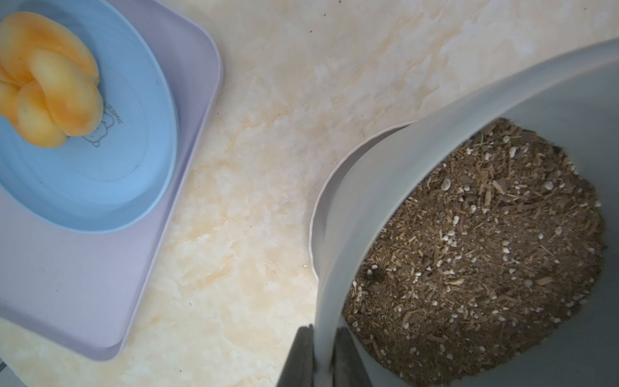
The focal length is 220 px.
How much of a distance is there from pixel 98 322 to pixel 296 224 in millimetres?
273

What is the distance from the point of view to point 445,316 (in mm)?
141

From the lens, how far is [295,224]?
0.771 feet

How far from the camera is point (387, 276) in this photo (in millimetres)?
143

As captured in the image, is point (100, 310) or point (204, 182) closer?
point (204, 182)

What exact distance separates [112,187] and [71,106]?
0.244 feet

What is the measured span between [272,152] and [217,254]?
0.12 metres

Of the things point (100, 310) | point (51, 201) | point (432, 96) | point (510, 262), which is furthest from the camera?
point (100, 310)

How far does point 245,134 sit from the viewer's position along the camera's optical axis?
221 millimetres

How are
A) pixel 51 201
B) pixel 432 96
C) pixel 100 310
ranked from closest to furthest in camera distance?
1. pixel 432 96
2. pixel 51 201
3. pixel 100 310

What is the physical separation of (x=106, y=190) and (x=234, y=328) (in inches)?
7.81

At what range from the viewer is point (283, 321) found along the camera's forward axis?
0.850ft

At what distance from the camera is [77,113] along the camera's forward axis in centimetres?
19.8

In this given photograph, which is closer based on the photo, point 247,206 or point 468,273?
point 468,273

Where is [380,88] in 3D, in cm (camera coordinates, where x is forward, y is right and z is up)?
(20.6, 6.5, 9.0)

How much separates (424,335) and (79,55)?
0.34 m

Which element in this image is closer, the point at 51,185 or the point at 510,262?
the point at 510,262

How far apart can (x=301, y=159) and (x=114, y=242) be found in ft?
0.74

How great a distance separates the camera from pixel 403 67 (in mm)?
202

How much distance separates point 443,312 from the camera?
0.14 meters

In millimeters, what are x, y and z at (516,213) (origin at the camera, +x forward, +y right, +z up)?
(130, 125, -11)

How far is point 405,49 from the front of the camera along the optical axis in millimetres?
200

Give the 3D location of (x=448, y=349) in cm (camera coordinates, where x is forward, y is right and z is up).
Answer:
(14.0, 9.2, -9.6)
